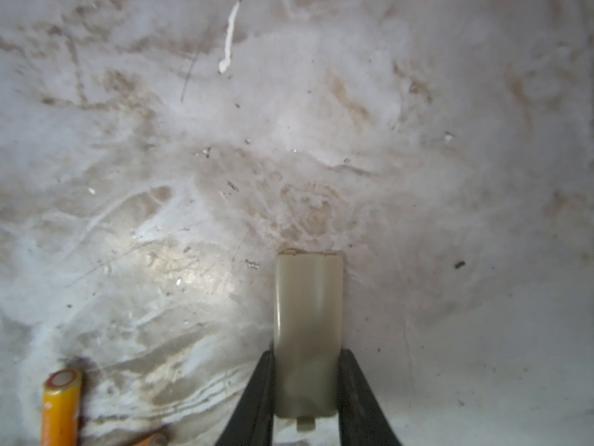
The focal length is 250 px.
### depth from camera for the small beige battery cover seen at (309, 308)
8.5 centimetres

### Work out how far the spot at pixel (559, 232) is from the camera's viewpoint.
8.3 centimetres

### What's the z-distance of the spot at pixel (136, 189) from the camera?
8.6 centimetres

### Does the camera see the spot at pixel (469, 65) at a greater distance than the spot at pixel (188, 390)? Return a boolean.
False

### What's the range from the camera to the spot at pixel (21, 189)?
8.8 centimetres

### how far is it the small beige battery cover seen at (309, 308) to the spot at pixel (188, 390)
6.0 centimetres

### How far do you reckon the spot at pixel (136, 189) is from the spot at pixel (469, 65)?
11.3 centimetres

